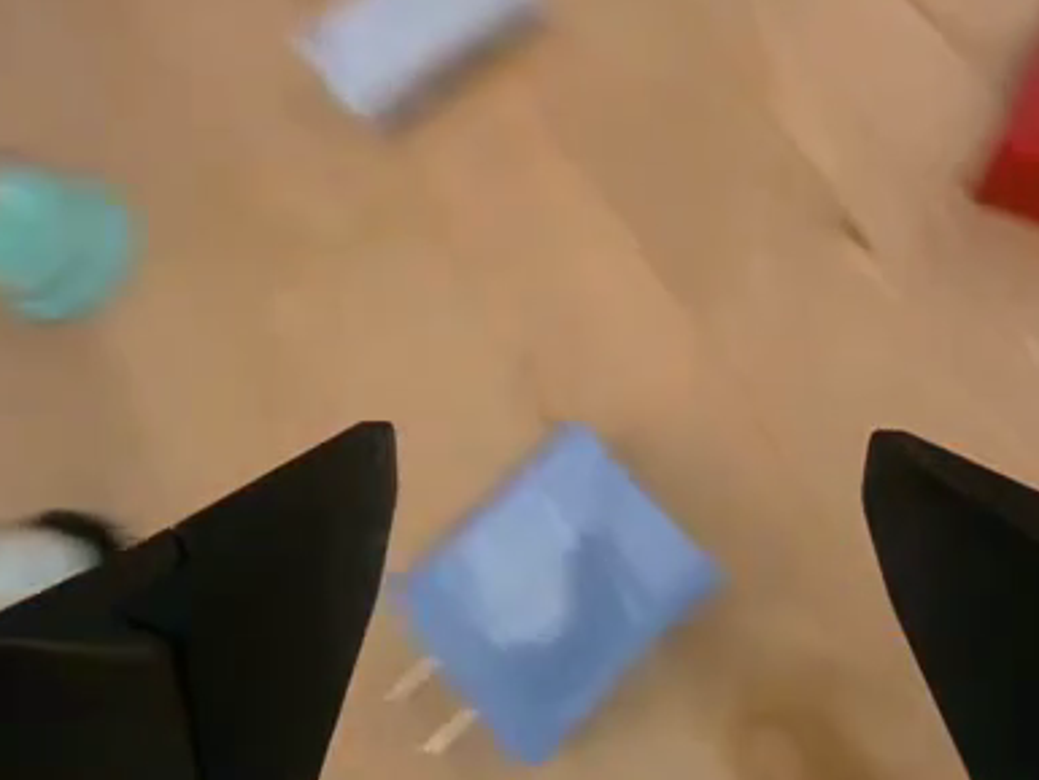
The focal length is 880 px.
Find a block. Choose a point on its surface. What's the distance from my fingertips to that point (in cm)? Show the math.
Where the fingertips would meet: pixel (626, 463), depth ≈ 11.0 cm
Block: pixel (551, 587), depth ≈ 17.8 cm
Forward = object depth − fingertip depth = 17.8 − 11.0 = 6.8 cm
Right of the fingertips ≈ -0.9 cm
Down from the fingertips ≈ 3.7 cm
Distance = √(forward² + right² + down²) = √(6.8² + (-0.9)² + 3.7²) = 7.8 cm
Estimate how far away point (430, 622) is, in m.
0.181
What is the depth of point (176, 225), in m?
0.256
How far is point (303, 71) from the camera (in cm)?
26.4
